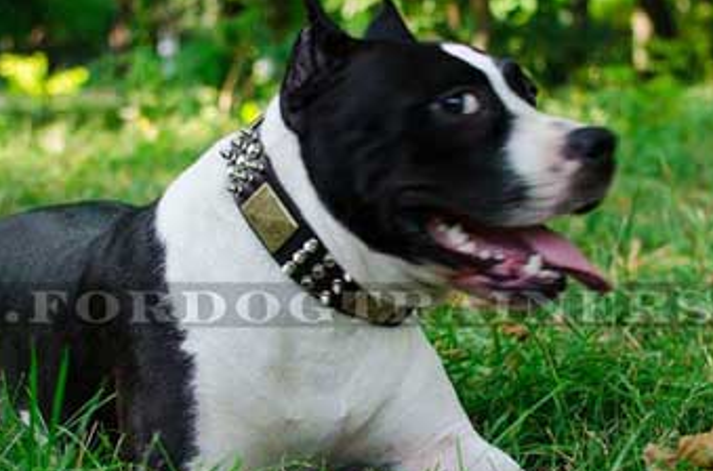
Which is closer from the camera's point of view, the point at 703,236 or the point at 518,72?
the point at 518,72

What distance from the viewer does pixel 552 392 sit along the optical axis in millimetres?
2654

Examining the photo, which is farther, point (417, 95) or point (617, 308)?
point (617, 308)

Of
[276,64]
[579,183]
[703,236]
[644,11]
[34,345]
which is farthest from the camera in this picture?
[644,11]

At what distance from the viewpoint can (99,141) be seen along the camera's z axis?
22.5 ft

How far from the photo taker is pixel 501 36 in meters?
6.99

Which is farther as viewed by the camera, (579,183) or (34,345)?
(34,345)

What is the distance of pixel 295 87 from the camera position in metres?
2.22

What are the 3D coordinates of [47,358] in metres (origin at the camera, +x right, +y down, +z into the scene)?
(-0.63, 0.25, 2.66)

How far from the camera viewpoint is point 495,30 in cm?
696

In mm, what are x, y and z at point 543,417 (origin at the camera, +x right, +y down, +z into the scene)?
(385, 374, 2699)

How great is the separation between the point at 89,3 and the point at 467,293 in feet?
35.6

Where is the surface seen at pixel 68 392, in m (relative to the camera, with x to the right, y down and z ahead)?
(-0.57, 0.31, 2.59)

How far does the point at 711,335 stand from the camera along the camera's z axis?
10.2 feet

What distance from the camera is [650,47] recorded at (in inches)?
321

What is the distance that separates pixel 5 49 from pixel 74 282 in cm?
673

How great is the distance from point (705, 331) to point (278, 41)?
187 inches

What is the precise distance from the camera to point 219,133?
6627 mm

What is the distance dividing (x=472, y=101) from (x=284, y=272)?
1.39 ft

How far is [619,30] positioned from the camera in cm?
763

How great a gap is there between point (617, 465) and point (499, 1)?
5193 millimetres

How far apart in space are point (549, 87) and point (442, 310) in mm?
4233

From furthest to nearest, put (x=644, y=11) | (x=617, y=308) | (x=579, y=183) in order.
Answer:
(x=644, y=11) → (x=617, y=308) → (x=579, y=183)
